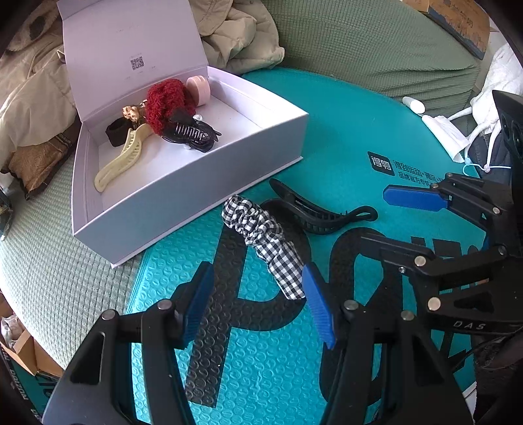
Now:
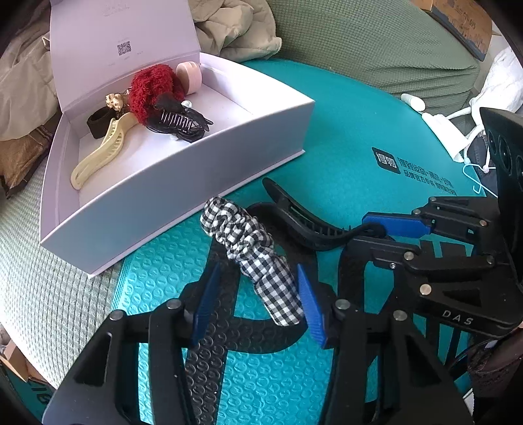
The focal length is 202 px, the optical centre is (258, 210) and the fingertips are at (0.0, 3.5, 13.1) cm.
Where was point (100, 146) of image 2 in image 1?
[121, 154]
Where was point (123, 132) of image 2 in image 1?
[140, 141]
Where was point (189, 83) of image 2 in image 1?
[199, 96]
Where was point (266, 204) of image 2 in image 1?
[275, 200]
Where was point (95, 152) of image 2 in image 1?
[117, 159]
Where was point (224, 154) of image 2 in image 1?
[230, 162]
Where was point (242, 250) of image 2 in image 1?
[257, 236]
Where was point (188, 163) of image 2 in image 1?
[201, 170]
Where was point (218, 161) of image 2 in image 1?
[226, 167]
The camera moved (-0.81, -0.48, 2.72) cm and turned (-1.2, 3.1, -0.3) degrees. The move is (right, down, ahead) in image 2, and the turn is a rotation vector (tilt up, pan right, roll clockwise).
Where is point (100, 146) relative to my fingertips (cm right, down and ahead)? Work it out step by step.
Match in image 1: (121, 154)
Lens distortion: too large to triangulate
Depth ≈ 15.2 cm
Right of the camera ≈ -16.1 cm
Down from the camera ≈ -6.6 cm
From the fingertips = (right, down, depth) - fingertips = (-16.1, -6.6, 15.2) - (0.0, 3.5, 13.1) = (-16.1, -10.1, 2.1) cm
Between the fingers? no
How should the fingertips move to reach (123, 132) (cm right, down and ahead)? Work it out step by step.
Match in image 1: (140, 141)
Lens distortion: too large to triangulate
Depth ≈ 18.5 cm
Right of the camera ≈ -15.9 cm
Down from the camera ≈ -9.2 cm
From the fingertips = (right, down, depth) - fingertips = (-15.9, -9.2, 18.5) - (0.0, 3.5, 13.1) = (-15.9, -12.7, 5.4) cm
Between the fingers? no
